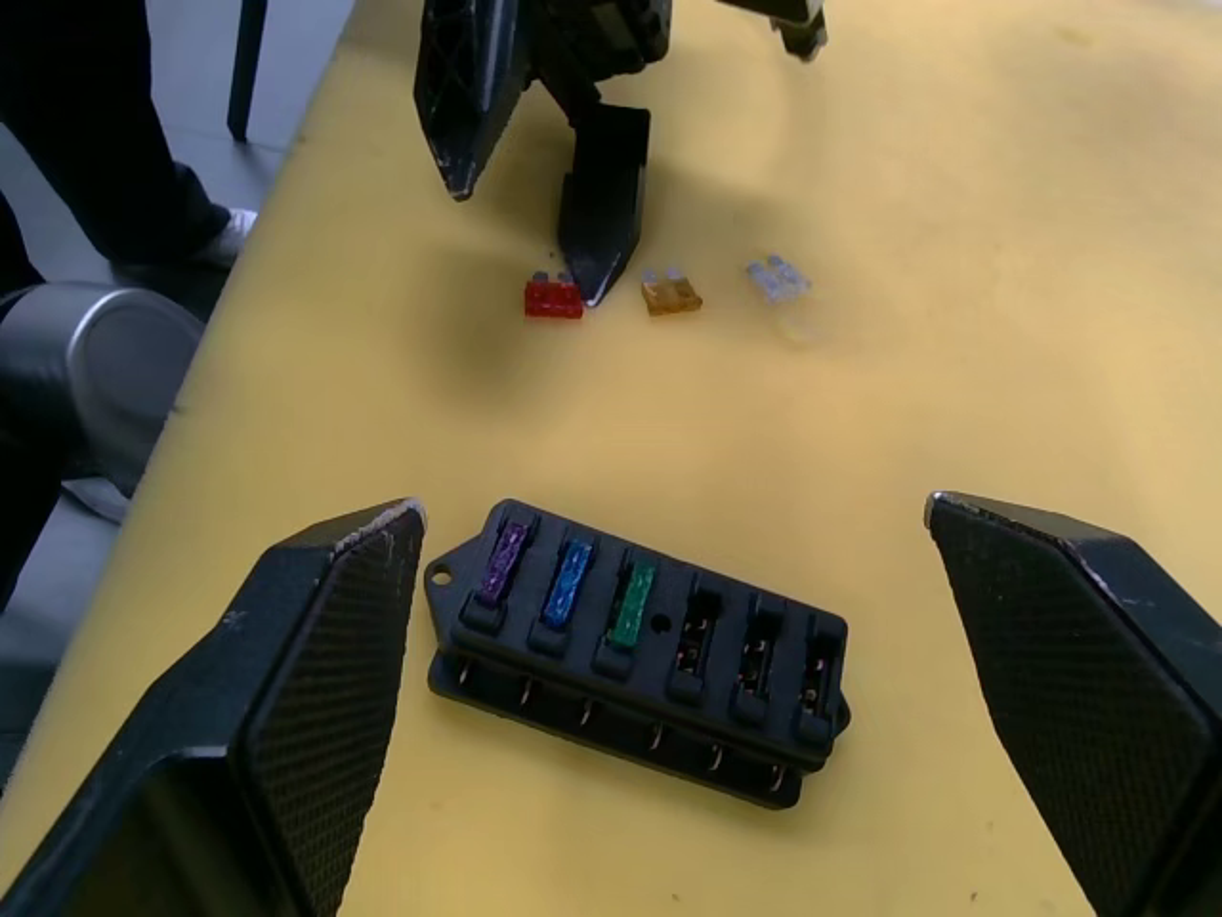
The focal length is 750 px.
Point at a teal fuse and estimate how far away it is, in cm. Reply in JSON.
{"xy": [625, 629], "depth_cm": 16.4}
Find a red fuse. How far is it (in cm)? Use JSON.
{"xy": [548, 297], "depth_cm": 23.2}
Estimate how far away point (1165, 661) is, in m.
0.061
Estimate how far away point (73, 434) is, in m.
0.330
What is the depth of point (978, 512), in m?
0.092
